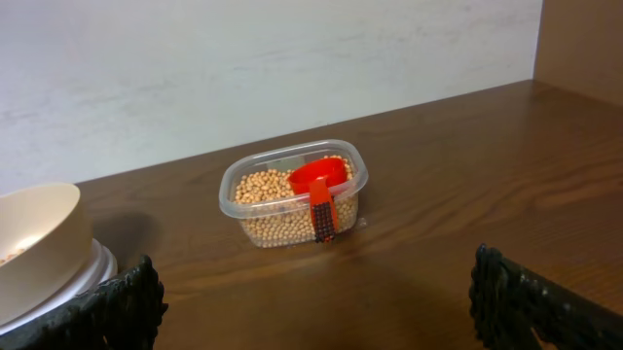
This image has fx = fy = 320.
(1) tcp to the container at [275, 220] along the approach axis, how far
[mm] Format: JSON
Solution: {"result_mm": 203}
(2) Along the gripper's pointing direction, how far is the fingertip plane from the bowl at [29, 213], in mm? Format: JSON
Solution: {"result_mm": 233}
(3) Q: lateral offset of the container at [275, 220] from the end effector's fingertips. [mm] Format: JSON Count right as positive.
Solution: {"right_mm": -35}
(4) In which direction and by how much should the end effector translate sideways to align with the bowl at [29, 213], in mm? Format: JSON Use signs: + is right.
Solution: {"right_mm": -322}
